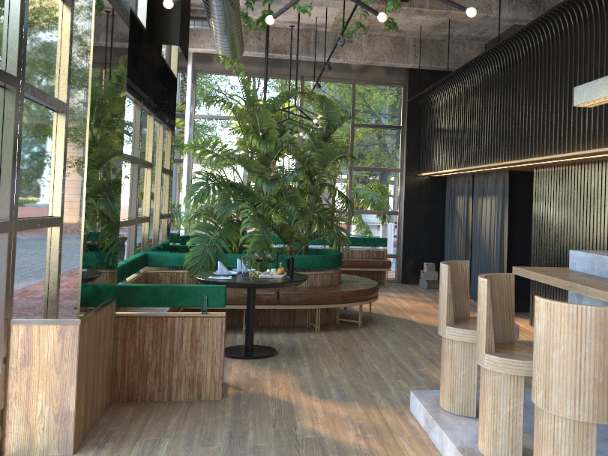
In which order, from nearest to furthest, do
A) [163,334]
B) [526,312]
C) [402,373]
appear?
1. [163,334]
2. [402,373]
3. [526,312]

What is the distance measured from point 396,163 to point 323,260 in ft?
15.9

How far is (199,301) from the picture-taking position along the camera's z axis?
5165 millimetres

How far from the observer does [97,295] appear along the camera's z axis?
14.8 ft

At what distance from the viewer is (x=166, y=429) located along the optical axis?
4.55m

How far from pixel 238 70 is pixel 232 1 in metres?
1.85

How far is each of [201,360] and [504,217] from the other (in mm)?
5493

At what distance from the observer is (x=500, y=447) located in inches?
140

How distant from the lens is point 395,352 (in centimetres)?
679

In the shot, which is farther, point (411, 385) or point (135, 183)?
point (135, 183)

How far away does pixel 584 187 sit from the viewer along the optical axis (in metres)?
6.93

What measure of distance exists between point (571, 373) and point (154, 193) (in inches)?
240

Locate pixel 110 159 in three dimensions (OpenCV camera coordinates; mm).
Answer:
(-1296, -470, 4663)

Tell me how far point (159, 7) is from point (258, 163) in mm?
2171

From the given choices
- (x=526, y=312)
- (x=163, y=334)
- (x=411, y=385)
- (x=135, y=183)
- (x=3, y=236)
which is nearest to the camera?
(x=3, y=236)

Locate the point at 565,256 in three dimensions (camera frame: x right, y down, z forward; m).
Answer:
(2.98, 0.33, 7.35)

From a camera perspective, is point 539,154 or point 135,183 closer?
point 539,154

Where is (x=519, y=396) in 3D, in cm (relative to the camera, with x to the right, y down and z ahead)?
(114, 89, 348)

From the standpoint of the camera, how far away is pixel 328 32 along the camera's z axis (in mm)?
11420

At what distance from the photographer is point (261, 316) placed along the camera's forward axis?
26.5ft

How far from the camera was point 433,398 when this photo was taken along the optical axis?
186 inches

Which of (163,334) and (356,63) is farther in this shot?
(356,63)

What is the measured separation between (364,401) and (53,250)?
249cm
